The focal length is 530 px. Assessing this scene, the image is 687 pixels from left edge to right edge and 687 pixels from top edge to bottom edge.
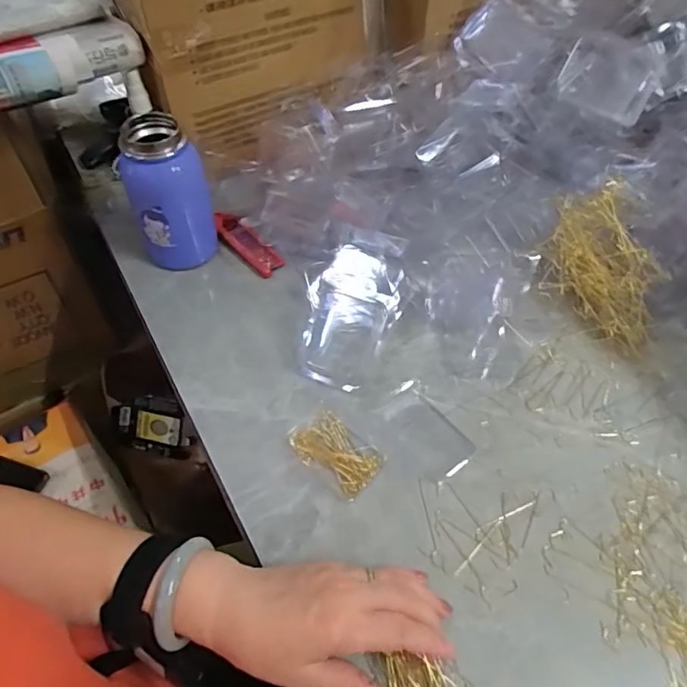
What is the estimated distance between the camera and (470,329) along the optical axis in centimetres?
51.8

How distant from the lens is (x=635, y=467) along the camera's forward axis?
43.5 centimetres

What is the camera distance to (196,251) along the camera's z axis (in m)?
0.53

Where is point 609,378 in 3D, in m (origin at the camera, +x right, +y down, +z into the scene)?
(0.248, 0.033, 0.490)

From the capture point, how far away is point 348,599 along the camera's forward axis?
1.058 ft

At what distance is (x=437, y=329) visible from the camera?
0.52 m

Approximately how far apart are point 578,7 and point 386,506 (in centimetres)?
56.1

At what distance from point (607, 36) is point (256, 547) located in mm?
641

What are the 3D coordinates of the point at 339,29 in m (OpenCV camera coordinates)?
(-0.005, -0.368, 0.616)

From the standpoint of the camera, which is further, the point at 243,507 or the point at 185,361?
the point at 185,361

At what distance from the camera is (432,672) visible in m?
0.34

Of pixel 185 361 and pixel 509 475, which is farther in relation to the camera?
pixel 185 361

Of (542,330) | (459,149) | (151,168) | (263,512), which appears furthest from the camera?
(459,149)

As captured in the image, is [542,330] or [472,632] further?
[542,330]

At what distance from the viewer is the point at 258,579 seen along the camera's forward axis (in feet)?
1.12

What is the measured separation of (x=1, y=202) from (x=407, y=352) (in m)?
0.49

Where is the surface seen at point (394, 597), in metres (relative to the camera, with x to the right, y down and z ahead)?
(0.032, 0.158, 0.328)

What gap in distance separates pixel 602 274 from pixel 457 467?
243 millimetres

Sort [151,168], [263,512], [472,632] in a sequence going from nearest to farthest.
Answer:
[472,632], [263,512], [151,168]

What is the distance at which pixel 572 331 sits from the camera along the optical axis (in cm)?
51.8

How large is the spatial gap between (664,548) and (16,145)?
0.74 m

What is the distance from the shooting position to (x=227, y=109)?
601 millimetres

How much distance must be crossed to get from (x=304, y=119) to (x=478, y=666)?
0.59 m
